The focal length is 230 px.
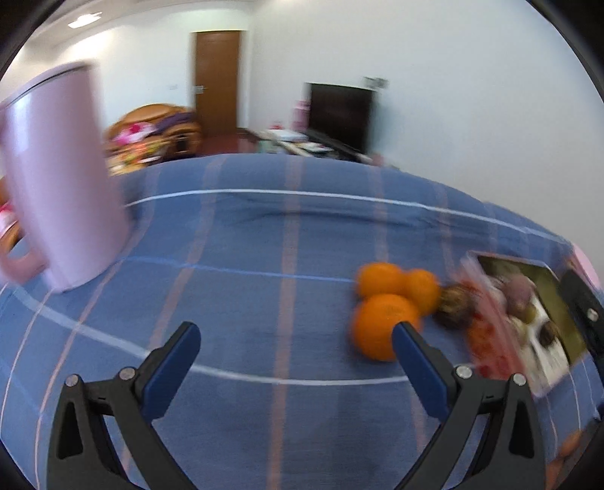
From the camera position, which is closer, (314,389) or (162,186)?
(314,389)

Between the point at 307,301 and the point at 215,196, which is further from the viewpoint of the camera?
the point at 215,196

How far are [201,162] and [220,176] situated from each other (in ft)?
0.13

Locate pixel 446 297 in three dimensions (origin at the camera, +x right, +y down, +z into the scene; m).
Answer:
(0.128, 0.034, 0.164)

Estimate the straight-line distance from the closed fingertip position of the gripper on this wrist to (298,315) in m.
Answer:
0.04

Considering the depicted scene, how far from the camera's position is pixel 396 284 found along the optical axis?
0.550 feet

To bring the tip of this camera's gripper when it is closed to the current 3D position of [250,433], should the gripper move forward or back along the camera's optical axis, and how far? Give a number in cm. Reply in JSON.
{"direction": "back", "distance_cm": 2.8}

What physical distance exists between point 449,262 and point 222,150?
332.3 centimetres

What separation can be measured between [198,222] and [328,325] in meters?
0.17

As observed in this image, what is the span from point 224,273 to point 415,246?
19.4 centimetres

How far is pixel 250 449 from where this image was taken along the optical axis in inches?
3.72

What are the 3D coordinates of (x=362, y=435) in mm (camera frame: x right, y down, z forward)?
(40, 106, 104)

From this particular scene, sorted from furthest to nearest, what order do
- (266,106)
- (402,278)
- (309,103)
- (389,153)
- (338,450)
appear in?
(266,106), (309,103), (389,153), (402,278), (338,450)

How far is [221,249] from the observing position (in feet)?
0.70

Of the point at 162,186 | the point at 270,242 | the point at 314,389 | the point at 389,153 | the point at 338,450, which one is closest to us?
the point at 338,450

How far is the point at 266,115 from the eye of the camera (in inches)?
108.87

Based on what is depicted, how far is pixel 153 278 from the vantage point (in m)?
0.18

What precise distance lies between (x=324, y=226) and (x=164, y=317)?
0.555 feet

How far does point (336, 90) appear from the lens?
131.2 cm

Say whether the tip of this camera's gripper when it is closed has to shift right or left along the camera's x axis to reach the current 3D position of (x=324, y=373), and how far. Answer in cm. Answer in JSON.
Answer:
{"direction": "right", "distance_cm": 1.9}

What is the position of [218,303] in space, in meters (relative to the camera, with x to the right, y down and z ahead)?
(-0.059, 0.035, 0.170)

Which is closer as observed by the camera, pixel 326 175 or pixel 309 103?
pixel 326 175

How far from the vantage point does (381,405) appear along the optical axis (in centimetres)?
11.9

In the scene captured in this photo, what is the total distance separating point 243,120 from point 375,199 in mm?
4164

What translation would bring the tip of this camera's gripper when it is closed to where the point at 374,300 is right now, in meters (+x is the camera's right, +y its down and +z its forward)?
(0.053, -0.006, 0.016)

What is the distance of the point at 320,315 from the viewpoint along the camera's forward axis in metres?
0.17

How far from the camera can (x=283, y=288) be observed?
18.9 cm
